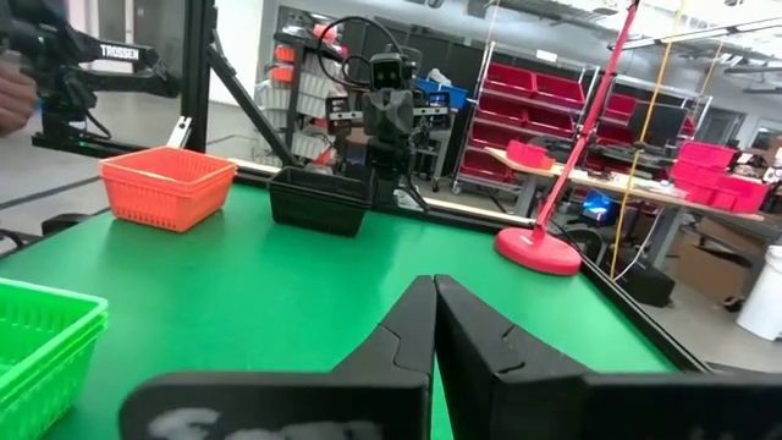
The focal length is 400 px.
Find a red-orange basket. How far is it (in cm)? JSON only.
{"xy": [166, 182], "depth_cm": 44.9}
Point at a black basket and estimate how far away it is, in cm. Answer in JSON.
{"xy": [319, 201], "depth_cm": 56.3}
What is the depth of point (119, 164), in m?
0.475
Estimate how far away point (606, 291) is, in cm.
57.8
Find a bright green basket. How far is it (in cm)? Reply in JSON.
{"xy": [53, 319], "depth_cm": 22.7}
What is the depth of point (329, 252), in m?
0.523
